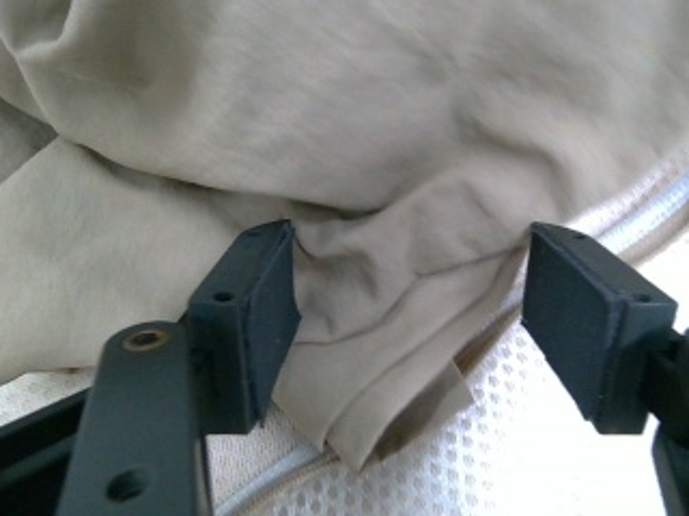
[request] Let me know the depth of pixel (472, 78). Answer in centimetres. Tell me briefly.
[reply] The camera is separated from pixel (472, 78) by 9.0 centimetres.
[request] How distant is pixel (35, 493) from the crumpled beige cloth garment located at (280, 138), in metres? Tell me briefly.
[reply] Straight-line distance, the crumpled beige cloth garment located at (280, 138) to pixel (35, 493): 0.066 metres.
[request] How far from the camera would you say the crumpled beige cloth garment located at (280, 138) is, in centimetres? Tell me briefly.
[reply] The crumpled beige cloth garment located at (280, 138) lies at roughly 8.9 centimetres from the camera.
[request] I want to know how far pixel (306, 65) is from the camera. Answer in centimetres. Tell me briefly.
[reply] From the lens, pixel (306, 65) is about 8.5 centimetres away.
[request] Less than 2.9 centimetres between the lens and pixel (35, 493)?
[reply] Nope
